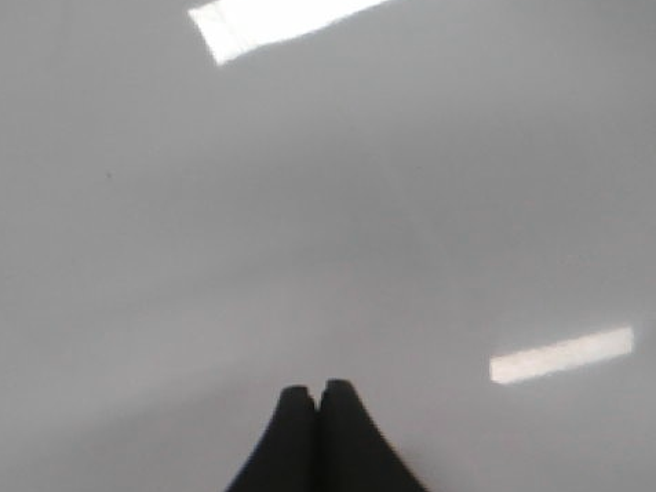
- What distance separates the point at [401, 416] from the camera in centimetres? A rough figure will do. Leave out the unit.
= 18
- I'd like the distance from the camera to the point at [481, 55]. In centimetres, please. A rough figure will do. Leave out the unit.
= 18
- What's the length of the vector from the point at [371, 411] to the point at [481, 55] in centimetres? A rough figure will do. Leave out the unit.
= 10
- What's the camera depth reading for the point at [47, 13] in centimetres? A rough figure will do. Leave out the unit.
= 19
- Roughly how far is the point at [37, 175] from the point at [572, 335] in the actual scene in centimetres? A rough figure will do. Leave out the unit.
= 15
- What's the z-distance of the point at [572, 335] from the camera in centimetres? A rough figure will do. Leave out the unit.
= 18
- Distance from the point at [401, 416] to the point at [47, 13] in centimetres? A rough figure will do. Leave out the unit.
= 15
